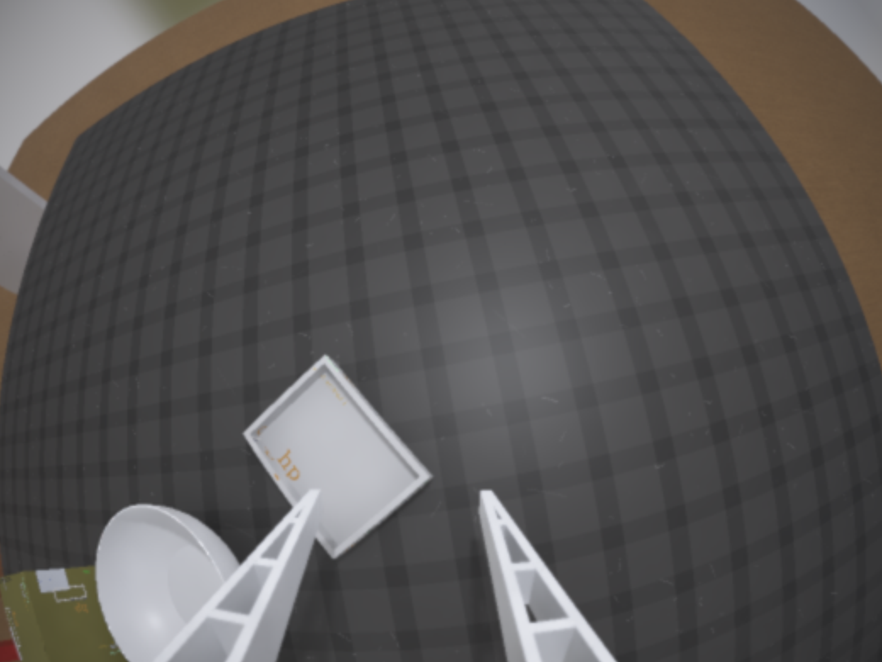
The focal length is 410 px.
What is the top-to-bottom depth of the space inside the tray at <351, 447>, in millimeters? about 10mm
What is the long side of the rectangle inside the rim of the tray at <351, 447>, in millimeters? about 87mm
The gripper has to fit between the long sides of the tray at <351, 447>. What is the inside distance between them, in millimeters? about 65mm
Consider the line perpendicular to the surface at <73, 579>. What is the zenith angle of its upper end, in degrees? about 90°
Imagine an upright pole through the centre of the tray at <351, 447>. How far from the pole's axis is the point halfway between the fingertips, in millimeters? about 58mm
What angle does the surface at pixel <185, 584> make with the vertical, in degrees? about 90°
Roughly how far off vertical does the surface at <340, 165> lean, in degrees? about 90°
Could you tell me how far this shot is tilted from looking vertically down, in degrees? about 21°
